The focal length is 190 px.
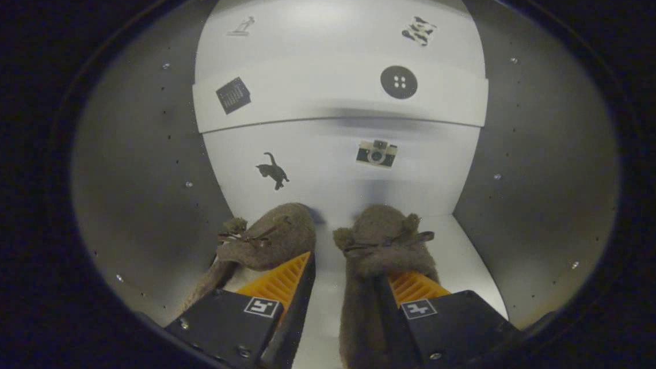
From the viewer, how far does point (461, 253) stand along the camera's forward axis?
0.612 feet

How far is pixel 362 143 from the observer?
194 mm

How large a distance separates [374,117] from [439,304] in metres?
0.184

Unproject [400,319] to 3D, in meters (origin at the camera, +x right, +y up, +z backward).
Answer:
(0.031, -0.070, -0.059)

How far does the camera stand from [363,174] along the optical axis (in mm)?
216

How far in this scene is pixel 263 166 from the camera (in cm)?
21.3

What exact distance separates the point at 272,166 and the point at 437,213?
24.5cm

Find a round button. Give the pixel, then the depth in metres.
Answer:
(399,82), 0.151 metres

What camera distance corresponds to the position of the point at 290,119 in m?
0.180

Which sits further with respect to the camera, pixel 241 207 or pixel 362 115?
pixel 241 207

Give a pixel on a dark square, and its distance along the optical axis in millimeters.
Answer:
(233, 95), 163 millimeters

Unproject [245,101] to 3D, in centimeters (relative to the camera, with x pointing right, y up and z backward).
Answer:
(-8.9, 10.0, -16.8)

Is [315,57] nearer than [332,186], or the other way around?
[315,57]

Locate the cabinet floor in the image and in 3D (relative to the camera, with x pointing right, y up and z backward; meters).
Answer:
[464,255], at (0.175, -0.106, -0.182)

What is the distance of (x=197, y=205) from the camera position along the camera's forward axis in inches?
7.21

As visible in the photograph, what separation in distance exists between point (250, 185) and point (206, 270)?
5.53 inches

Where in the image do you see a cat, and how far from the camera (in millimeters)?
(273, 170), 216 millimeters

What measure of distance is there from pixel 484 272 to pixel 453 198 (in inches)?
5.31

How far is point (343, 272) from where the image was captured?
19.2 centimetres

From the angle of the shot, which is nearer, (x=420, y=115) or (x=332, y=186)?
(x=420, y=115)

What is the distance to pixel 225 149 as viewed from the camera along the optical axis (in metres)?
0.201
